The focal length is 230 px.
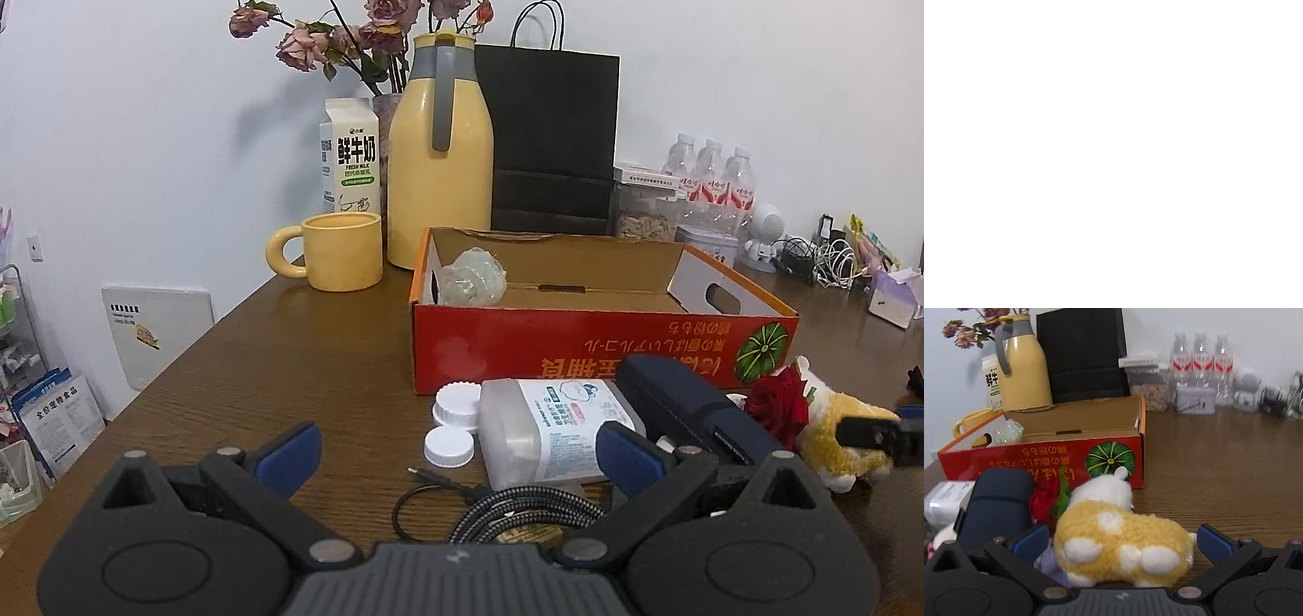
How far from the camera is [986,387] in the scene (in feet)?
1.976

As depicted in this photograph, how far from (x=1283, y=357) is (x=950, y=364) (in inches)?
52.64

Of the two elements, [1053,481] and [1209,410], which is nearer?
[1053,481]

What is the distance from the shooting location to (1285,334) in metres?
0.487

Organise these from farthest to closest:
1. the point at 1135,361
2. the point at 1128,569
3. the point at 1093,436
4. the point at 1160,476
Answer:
the point at 1135,361 > the point at 1093,436 > the point at 1160,476 > the point at 1128,569

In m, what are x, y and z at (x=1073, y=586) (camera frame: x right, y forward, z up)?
(-0.029, 0.146, -0.089)

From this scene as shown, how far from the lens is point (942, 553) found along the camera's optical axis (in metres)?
0.066

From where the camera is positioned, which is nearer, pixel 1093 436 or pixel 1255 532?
pixel 1255 532

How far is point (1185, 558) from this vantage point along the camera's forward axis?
0.134m

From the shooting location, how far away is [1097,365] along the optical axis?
22.96 inches

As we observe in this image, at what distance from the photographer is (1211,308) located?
527mm

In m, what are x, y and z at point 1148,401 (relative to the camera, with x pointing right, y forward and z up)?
(0.090, 0.583, 0.158)

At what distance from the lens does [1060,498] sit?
0.607 ft

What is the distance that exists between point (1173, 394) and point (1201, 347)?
0.176 metres

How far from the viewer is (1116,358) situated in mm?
558

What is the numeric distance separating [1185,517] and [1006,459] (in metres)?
0.228

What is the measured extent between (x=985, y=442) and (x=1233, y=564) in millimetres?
464

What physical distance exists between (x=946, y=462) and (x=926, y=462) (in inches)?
50.55

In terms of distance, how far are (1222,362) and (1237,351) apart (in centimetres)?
9.3

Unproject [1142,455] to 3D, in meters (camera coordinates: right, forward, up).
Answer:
(0.032, 0.255, 0.007)

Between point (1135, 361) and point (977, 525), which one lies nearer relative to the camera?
point (977, 525)

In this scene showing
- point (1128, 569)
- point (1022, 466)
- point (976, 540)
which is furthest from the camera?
point (1022, 466)

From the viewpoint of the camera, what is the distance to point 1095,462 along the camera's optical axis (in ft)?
0.866
